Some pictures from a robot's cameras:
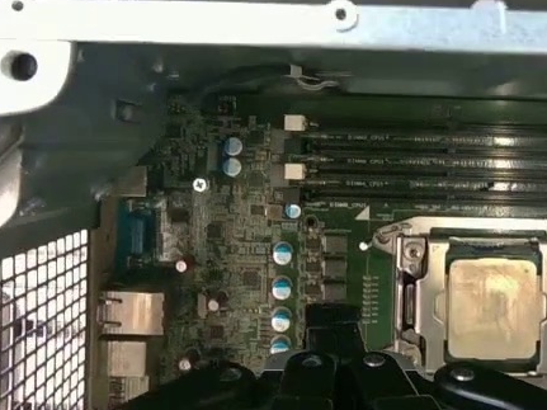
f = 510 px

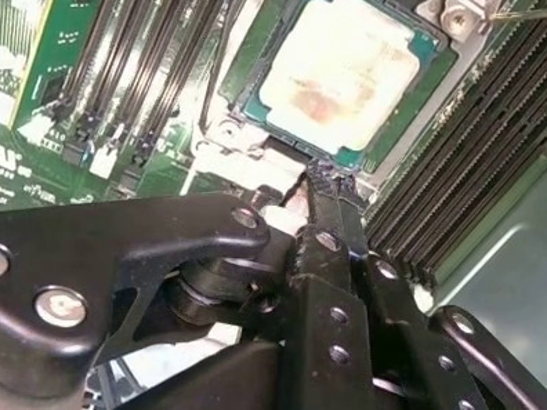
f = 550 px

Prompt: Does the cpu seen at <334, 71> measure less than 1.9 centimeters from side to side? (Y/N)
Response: N

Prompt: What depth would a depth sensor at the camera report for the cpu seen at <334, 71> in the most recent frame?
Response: 17.9 centimeters

